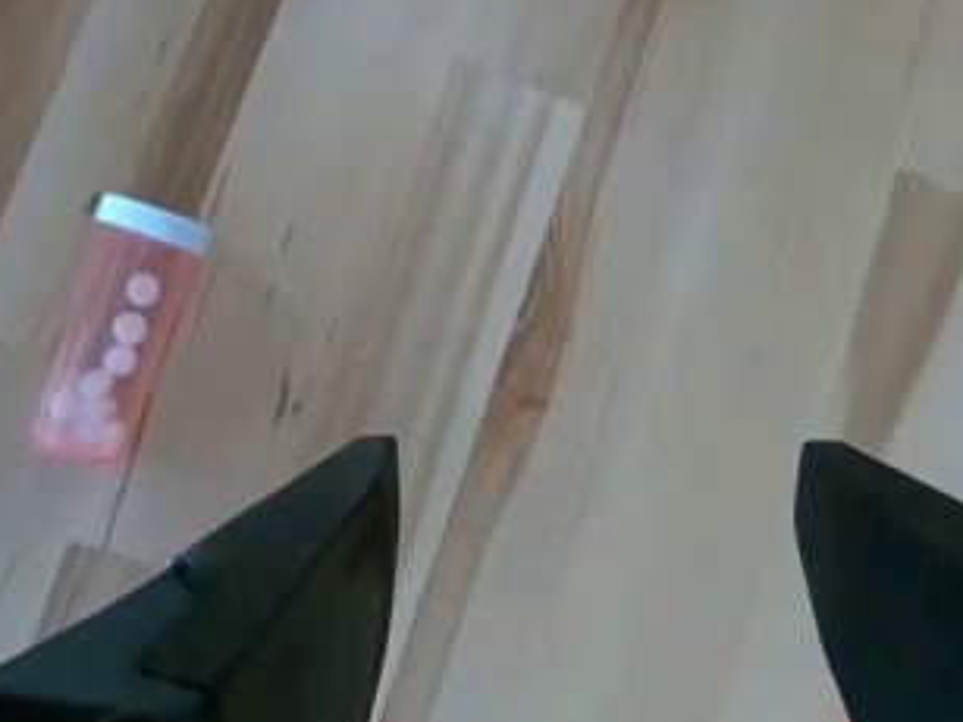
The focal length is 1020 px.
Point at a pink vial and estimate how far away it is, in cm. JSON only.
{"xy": [136, 287], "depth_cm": 25.8}
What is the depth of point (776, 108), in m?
0.298
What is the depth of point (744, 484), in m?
0.287
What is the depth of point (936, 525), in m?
0.084
